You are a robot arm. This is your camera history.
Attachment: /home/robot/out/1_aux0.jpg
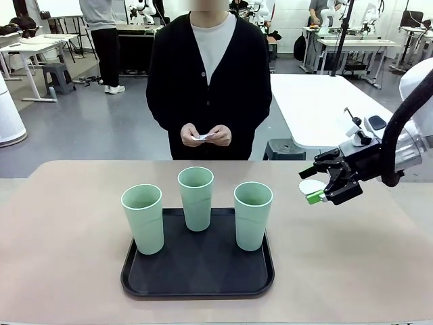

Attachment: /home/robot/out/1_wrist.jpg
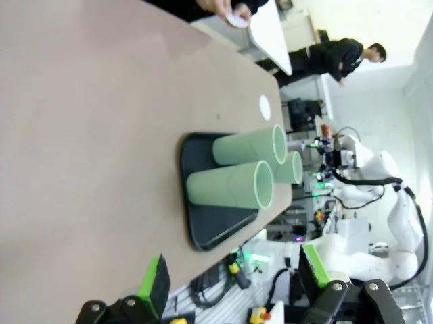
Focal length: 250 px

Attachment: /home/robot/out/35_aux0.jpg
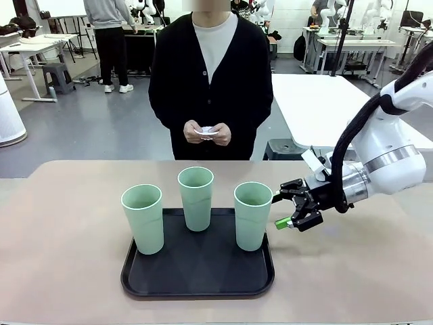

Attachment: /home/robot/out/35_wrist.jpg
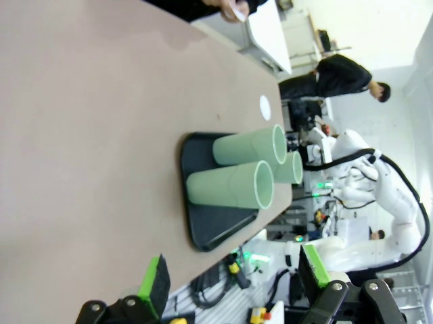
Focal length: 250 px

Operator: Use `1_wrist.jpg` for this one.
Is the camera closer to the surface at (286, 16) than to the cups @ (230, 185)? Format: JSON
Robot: {"answer": false}
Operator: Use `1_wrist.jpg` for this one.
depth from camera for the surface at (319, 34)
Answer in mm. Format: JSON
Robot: {"answer_mm": 3697}
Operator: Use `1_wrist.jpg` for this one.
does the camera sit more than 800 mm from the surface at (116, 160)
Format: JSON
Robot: {"answer": false}
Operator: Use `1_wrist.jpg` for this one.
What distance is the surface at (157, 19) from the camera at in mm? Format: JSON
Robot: {"answer_mm": 535}
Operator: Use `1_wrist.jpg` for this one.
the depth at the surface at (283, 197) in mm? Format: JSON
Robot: {"answer_mm": 1001}
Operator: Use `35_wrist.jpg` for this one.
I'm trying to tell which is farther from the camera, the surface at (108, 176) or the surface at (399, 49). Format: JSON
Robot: {"answer": "surface at (399, 49)"}
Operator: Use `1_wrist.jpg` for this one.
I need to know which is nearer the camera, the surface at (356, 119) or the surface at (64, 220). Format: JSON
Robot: {"answer": "surface at (64, 220)"}
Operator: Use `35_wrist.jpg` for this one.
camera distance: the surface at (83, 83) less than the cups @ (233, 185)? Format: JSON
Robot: {"answer": true}
